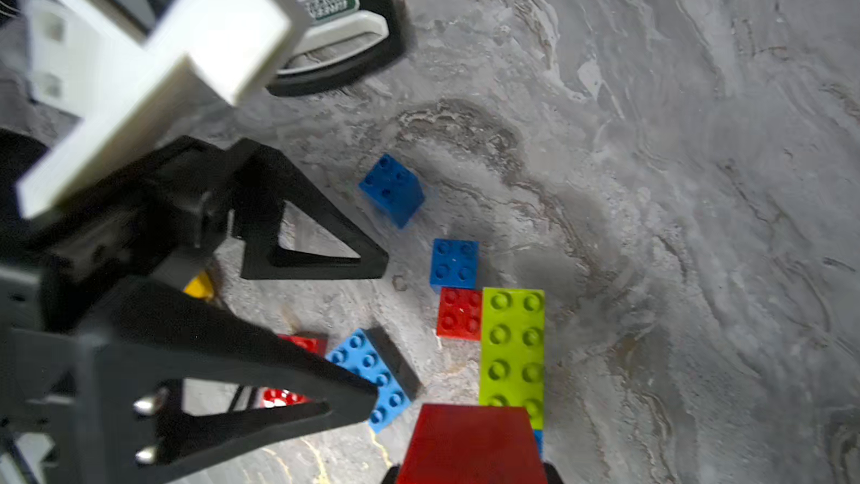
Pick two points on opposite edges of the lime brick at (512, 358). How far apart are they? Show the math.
Real size ~ 3.1 cm
Opposite edges: (481, 358), (544, 359)
Size in the image = sqrt((544 - 481)**2 + (359 - 358)**2) = 63 px
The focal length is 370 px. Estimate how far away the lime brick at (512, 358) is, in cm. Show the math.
Depth = focal length * real size / size in the image = 370 * 3.1 / 63 = 18.2 cm
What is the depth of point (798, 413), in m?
0.259
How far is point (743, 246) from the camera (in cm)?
28.4
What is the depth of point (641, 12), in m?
0.328
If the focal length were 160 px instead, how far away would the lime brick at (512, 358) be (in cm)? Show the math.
Depth = focal length * real size / size in the image = 160 * 3.1 / 63 = 7.9 cm
